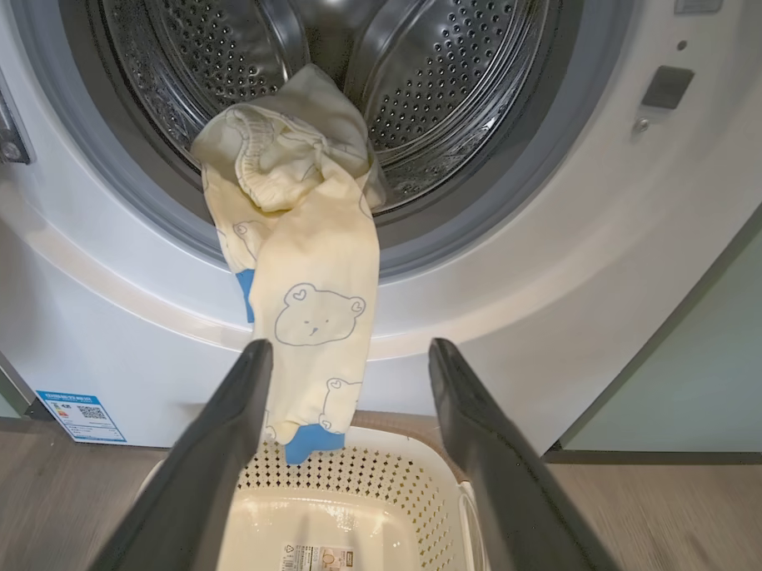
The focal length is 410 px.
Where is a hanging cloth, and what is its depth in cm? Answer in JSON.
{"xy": [312, 284], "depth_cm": 30.7}
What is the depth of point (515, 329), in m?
0.338
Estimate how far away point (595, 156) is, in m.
0.251
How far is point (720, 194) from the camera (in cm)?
24.7
